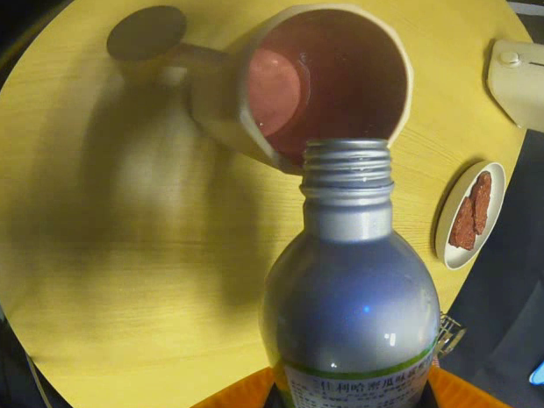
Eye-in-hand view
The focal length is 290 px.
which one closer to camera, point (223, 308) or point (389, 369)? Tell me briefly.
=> Point (389, 369) is in front.
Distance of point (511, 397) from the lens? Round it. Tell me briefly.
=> That's 15 in.
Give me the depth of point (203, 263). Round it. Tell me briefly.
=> Maybe 9 in.
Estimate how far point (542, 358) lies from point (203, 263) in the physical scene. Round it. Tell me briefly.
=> It's about 32 in.
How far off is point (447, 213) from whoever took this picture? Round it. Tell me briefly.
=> Close to 14 in.
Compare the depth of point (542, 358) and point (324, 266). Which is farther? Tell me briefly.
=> Point (542, 358) is farther.
